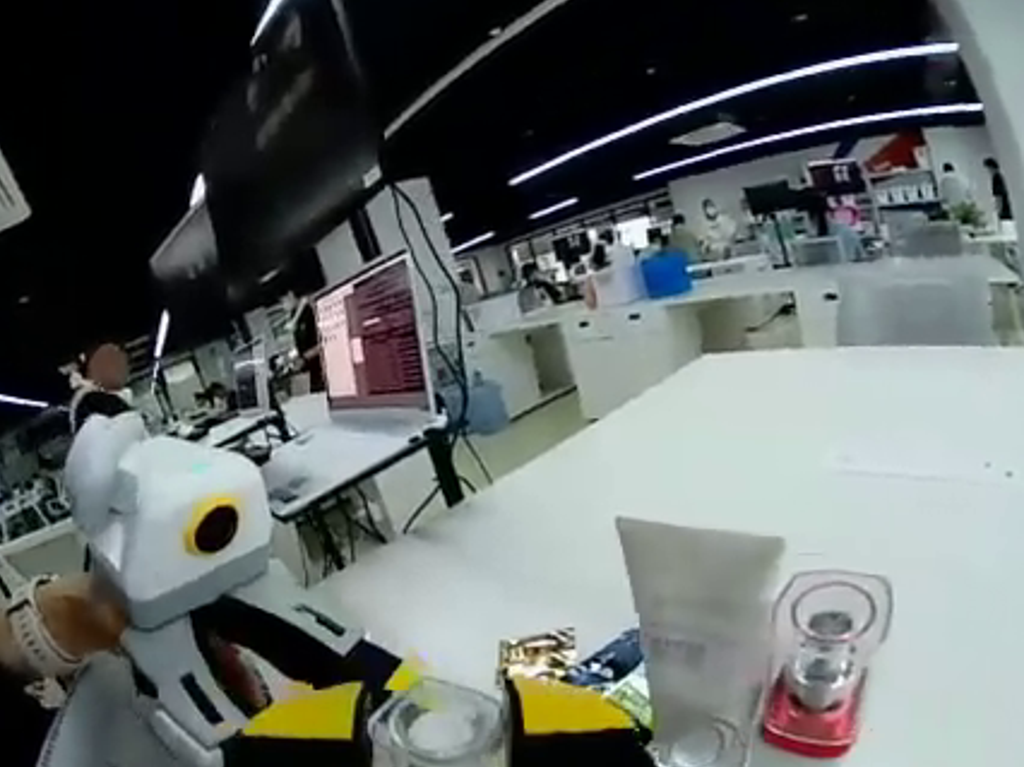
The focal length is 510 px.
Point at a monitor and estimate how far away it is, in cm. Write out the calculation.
Position in the image: (368, 320)
Edges: (360, 275), (382, 408)
Apparent size = √((382 - 360)² + (408 - 275)²) = 135 px
Real size ≈ 21.0 cm
Depth = focal length × real size / apparent size = 510 × 21.0 / 135 = 79.3 cm
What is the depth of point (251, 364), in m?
1.588
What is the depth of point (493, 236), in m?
5.127
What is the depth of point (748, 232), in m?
4.208
